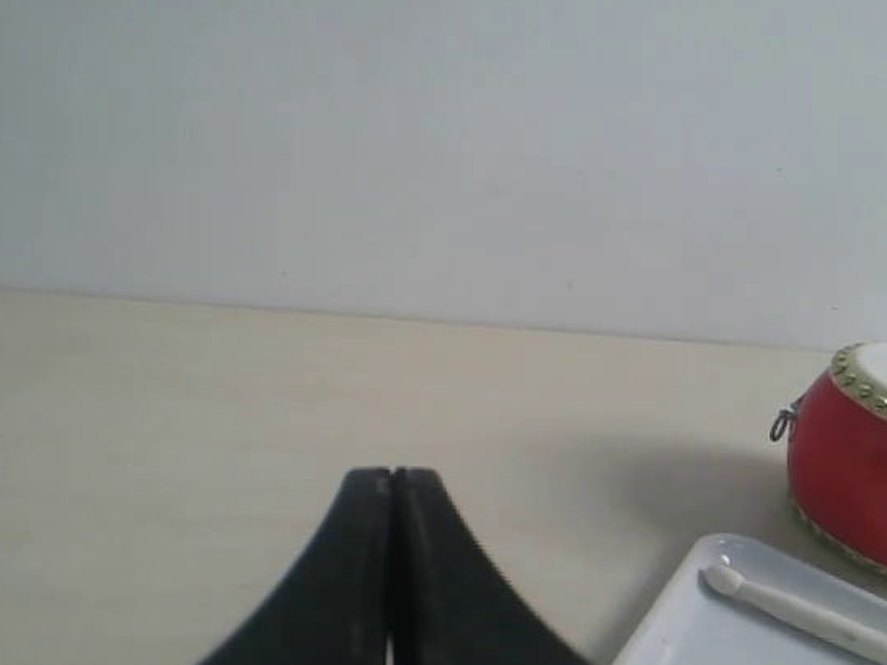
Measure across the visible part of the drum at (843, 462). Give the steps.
Physical size ≈ 11.7 cm
Endpoints: (843, 349), (843, 551)
Size in the image = 551 - 349 = 202 px
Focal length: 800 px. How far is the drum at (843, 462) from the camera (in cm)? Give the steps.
Depth = focal length * physical size / size in the image = 800 * 11.7 / 202 = 46.3 cm
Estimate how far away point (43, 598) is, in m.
0.371
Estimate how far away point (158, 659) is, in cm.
34.8
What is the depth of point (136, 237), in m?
0.645
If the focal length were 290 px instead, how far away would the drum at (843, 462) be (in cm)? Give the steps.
Depth = focal length * physical size / size in the image = 290 * 11.7 / 202 = 16.8 cm
